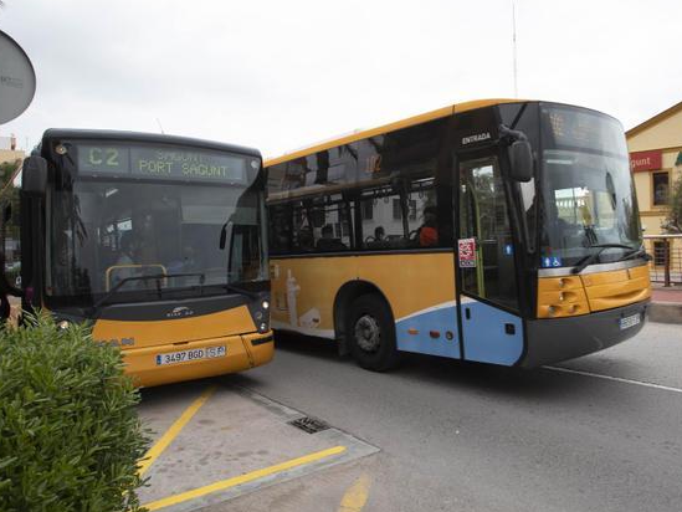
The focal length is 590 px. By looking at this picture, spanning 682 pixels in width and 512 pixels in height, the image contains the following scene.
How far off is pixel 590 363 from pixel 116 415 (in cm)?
638

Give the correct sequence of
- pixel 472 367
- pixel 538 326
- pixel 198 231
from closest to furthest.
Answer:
pixel 538 326
pixel 198 231
pixel 472 367

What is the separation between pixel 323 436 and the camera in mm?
5083

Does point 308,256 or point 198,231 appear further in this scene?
point 308,256

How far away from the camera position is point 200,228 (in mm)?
6439

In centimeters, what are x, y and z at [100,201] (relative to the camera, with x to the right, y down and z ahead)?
(-234, -53, 596)

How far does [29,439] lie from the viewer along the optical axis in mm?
2109

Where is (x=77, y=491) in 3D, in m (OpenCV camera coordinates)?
(-0.95, 0.85, 2.21)

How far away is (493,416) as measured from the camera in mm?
5457

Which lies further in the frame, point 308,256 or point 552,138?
point 308,256

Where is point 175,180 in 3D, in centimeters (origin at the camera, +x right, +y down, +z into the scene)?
(-172, -79, 635)

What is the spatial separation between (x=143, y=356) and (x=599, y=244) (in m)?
4.69

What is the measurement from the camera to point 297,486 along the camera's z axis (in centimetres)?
406

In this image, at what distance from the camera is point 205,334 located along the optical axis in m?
6.26

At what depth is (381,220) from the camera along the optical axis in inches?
286

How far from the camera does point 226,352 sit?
639cm

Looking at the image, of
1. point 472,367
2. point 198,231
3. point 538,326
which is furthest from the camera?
point 472,367

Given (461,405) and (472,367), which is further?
(472,367)

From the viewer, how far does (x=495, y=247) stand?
5837mm

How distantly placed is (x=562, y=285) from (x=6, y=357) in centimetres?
455

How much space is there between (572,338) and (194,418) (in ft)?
12.3

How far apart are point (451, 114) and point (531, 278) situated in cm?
205

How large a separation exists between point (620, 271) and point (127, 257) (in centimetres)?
505
